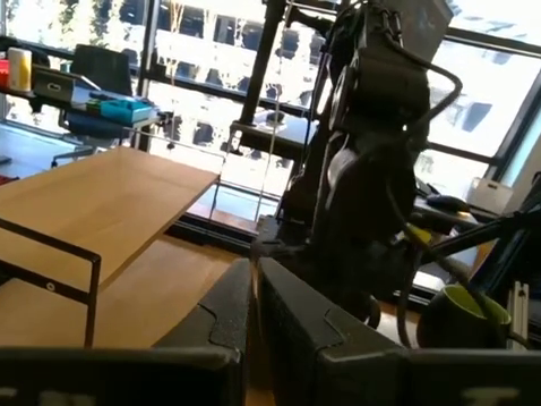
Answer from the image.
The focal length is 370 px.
What lateral correction lines the TCP up with the wooden board located at 104,203? Tell me briefly.
Roughly 5.9 in left.
Checking: how far is the wooden board located at 104,203 from my camera right now? Tell me briefly.
Looks like 17.6 in.
